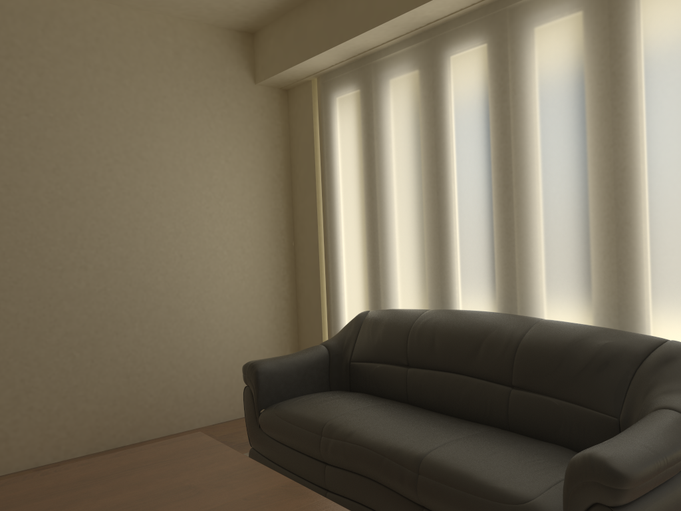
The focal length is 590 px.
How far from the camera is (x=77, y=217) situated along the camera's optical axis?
3.85m

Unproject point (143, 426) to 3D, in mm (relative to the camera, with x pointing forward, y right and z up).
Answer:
(4100, -1371, -1190)

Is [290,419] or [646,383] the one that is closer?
[646,383]

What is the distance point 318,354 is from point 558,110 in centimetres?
195

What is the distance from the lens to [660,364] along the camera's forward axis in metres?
2.30

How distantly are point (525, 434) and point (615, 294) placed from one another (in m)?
0.77

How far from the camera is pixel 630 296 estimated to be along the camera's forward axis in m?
2.69

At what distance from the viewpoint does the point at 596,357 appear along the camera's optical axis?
2443 mm

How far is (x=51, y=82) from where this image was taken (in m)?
3.76

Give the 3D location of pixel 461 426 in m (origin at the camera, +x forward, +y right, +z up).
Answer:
(2.67, 0.55, -0.77)

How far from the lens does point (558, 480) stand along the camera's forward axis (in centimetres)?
208

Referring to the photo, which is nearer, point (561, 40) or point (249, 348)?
point (561, 40)

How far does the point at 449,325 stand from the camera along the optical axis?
122 inches

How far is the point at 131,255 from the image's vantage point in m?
4.06

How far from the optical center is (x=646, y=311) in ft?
8.64

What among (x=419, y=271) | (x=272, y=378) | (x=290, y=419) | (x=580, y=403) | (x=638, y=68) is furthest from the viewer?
(x=419, y=271)

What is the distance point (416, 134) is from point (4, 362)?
2.89m

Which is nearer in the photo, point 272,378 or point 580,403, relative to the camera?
point 580,403

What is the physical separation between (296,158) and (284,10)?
111 centimetres

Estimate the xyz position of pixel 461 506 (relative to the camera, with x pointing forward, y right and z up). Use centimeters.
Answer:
(216, 44, -91)

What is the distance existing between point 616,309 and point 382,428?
4.00ft

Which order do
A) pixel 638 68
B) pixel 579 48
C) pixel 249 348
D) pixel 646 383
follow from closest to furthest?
pixel 646 383
pixel 638 68
pixel 579 48
pixel 249 348

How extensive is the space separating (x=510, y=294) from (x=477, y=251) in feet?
1.05
